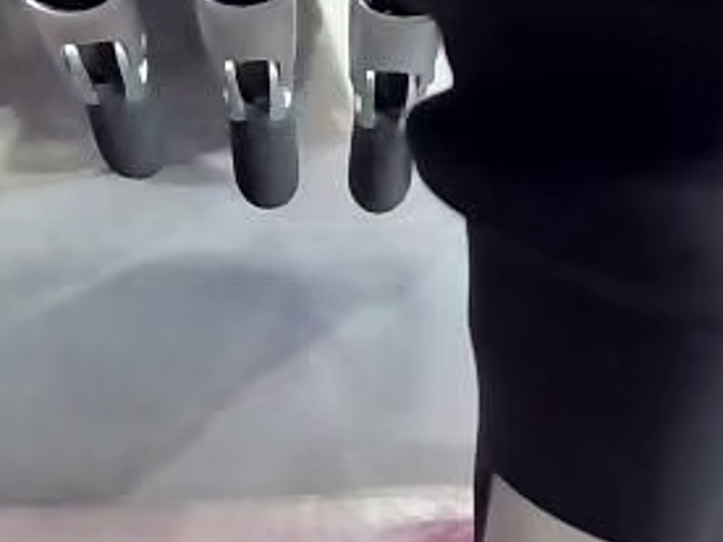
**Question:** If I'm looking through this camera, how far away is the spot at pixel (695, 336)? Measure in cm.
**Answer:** 5.3

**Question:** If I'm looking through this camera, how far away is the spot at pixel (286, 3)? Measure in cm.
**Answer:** 13.9

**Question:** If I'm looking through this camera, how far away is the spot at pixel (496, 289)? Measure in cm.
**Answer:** 6.2

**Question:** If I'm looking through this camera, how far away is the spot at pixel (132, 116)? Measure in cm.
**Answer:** 15.0

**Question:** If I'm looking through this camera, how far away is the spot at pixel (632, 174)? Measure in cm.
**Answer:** 5.2

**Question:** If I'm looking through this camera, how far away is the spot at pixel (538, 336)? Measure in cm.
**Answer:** 5.9

